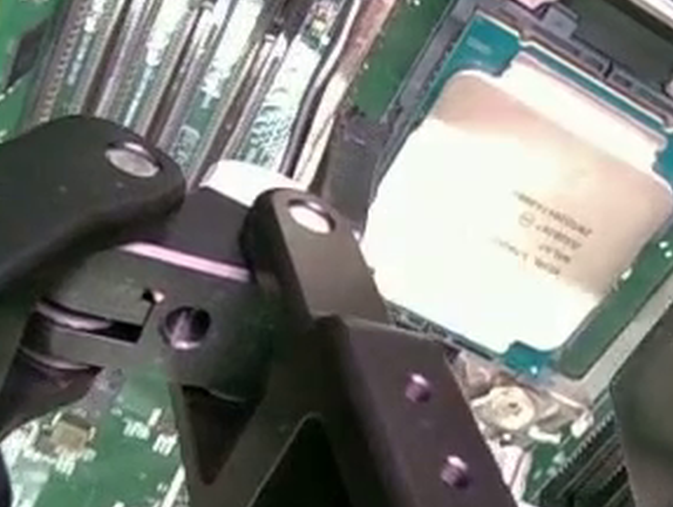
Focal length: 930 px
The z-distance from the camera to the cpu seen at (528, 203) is 14.9 centimetres.
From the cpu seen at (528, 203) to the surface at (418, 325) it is 3.3 centimetres.
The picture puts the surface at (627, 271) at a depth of 16.2 centimetres.
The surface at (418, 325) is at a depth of 16.8 centimetres.
